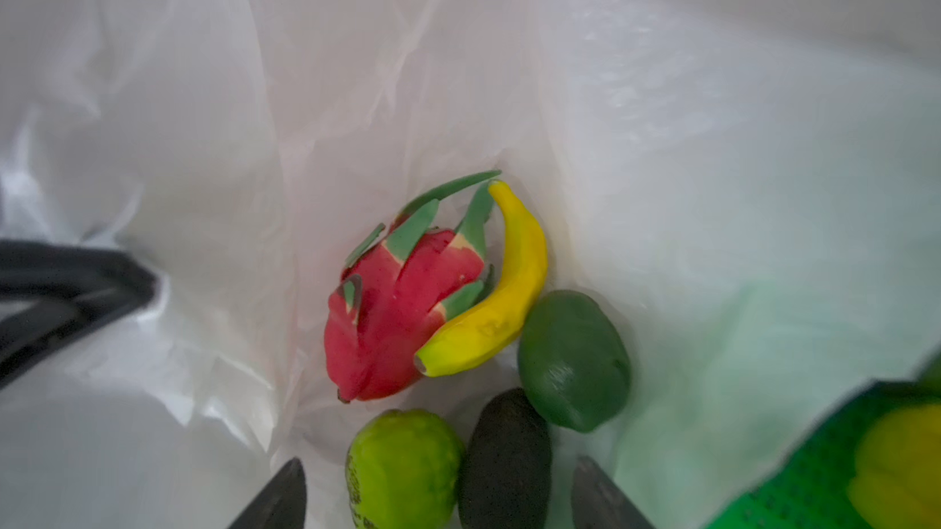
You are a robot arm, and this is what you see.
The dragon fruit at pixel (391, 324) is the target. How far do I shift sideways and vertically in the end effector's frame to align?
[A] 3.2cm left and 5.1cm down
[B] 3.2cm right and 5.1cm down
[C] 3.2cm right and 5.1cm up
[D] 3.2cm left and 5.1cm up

A

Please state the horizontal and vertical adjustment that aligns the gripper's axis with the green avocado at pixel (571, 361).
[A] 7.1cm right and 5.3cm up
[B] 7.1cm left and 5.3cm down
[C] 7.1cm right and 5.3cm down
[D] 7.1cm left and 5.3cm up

C

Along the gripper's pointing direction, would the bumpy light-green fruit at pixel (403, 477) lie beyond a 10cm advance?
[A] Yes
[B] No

B

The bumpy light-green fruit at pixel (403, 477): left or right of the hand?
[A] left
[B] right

A

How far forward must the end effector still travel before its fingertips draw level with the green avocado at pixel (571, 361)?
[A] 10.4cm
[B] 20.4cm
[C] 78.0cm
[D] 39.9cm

A

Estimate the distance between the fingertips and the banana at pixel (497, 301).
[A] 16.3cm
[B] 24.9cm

A

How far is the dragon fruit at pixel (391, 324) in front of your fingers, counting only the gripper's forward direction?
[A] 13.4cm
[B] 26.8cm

A

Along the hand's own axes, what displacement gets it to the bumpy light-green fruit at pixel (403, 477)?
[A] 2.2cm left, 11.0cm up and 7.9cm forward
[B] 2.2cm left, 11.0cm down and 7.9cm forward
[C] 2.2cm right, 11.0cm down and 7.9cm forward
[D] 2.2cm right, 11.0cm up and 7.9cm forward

B

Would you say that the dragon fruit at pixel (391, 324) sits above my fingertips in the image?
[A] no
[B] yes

B

